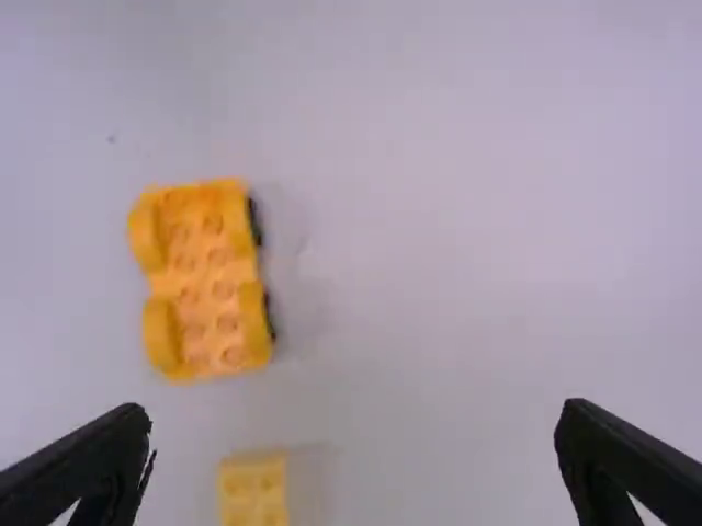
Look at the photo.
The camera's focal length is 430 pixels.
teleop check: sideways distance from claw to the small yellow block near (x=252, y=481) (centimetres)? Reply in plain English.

Laterally, the small yellow block near (x=252, y=481) lies away from the gripper tips by 4.6 cm to the left.

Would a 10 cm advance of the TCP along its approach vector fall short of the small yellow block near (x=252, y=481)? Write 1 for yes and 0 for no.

0

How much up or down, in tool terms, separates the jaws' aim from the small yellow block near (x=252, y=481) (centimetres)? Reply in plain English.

In the gripper's frame, the small yellow block near (x=252, y=481) sits relative to its pointing line, up or down, at 9.7 cm down.

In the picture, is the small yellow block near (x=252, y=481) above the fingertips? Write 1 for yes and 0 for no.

0.

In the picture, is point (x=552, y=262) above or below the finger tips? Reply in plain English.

Point (x=552, y=262) appears above the finger tips in the picture.

